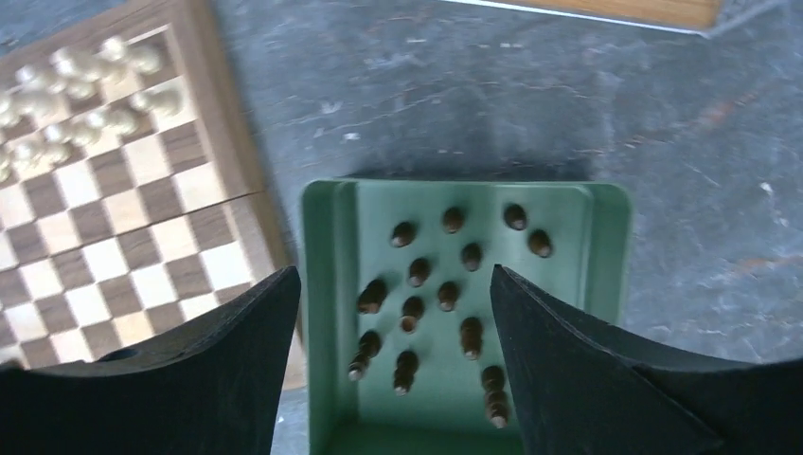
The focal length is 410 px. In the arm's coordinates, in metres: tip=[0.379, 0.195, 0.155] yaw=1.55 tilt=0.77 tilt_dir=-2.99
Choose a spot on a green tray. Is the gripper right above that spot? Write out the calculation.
Green tray: at (366, 421)
Spot straight below the gripper: (427, 228)
Error right in the image ~ -0.048 m
Error up in the image ~ -0.153 m
Image right, in the arm's axes = (cos(yaw), sin(yaw)) = (cos(1.55), sin(1.55)) = (0.021, 1.000)
Image up, in the arm's axes = (-sin(yaw), cos(yaw)) = (-1.000, 0.021)
Move = error right * image right + error up * image up = -0.048 * (0.021, 1.000) + (-0.153) * (-1.000, 0.021) = (0.152, -0.051) m
Target = tip + move = (0.379, 0.195) + (0.152, -0.051) = (0.531, 0.144) m
Length of the move = sqrt(0.152**2 + (-0.051)**2) = 0.160 m
Lined up (within 0.02 m)? 0.160 >= 0.02, so no
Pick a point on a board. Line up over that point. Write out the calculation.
Board: at (140, 234)
Spot straight below the gripper: (427, 228)
Error right in the image ~ -0.205 m
Error up in the image ~ -0.004 m
Image right, in the arm's axes = (cos(yaw), sin(yaw)) = (cos(1.55), sin(1.55)) = (0.021, 1.000)
Image up, in the arm's axes = (-sin(yaw), cos(yaw)) = (-1.000, 0.021)
Move = error right * image right + error up * image up = -0.205 * (0.021, 1.000) + (-0.004) * (-1.000, 0.021) = (0.000, -0.205) m
Target = tip + move = (0.379, 0.195) + (0.000, -0.205) = (0.379, -0.010) m
Length of the move = sqrt(0.000**2 + (-0.205)**2) = 0.205 m
Lined up to begin with (within 0.02 m)? 0.205 >= 0.02, so no
